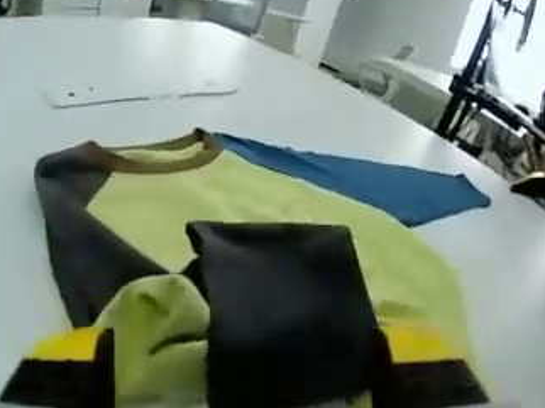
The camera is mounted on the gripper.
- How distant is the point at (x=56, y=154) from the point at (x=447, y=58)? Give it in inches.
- approximately 202.1 inches
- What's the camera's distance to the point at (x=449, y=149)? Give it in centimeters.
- approximately 71.4 centimeters
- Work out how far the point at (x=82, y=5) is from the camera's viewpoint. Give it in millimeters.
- approximately 1777 millimeters
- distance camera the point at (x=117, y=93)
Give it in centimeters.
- approximately 41.0 centimeters
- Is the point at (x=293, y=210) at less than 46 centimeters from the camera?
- yep
